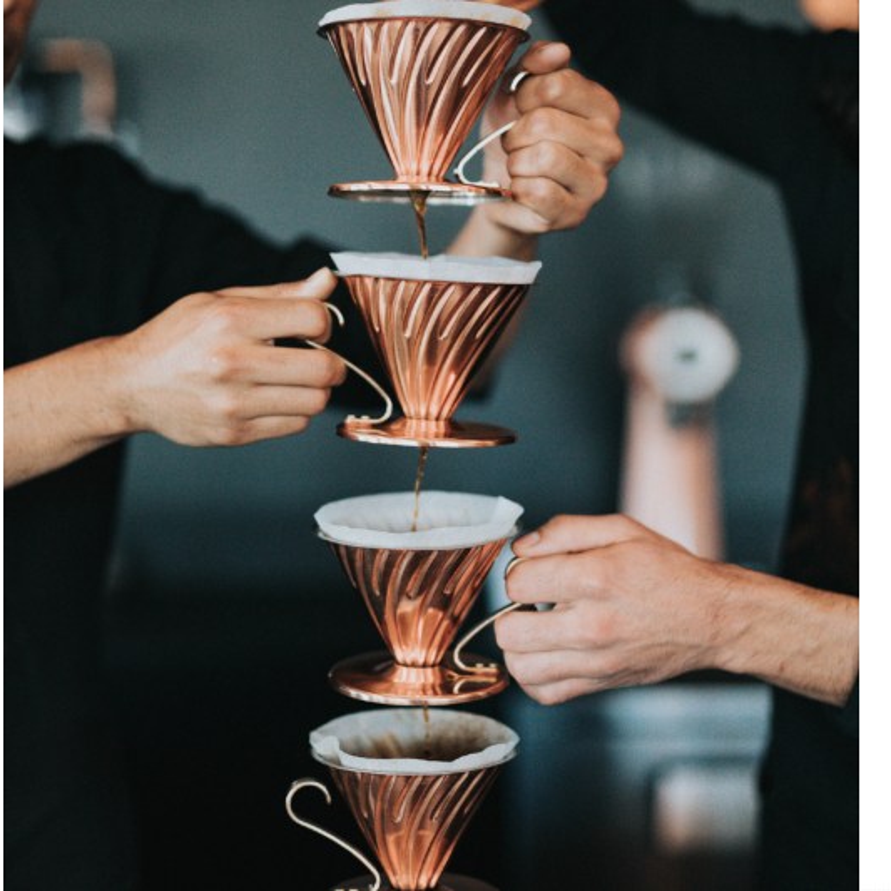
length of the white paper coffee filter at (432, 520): 12 centimeters
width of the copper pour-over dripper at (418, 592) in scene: 12 centimeters
